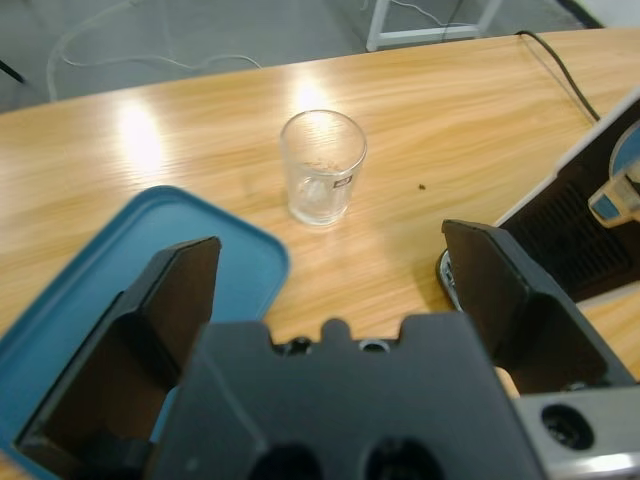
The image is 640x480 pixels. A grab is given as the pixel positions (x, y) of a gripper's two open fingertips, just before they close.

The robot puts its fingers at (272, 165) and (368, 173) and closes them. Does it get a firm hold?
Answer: Yes

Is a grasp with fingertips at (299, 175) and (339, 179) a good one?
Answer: No

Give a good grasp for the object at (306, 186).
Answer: [[270, 158], [369, 171]]

